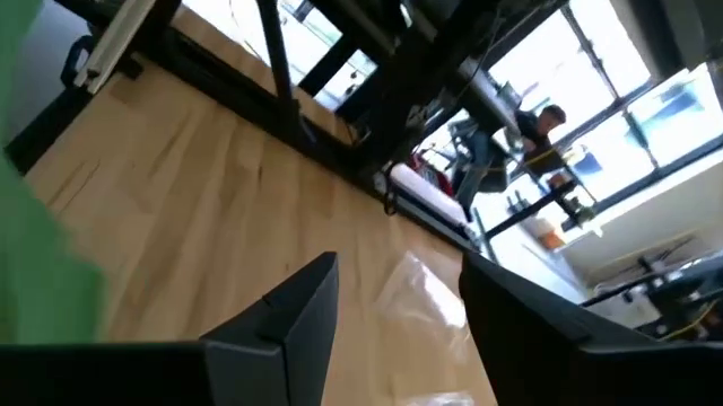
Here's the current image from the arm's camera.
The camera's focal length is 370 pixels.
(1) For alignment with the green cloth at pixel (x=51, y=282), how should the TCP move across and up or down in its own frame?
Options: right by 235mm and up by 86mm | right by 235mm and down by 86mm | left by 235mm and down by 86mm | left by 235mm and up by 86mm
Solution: left by 235mm and down by 86mm
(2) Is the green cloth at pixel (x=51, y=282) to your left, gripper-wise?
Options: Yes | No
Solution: Yes
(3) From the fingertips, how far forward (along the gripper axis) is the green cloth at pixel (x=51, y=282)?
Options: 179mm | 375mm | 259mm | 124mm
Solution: 124mm
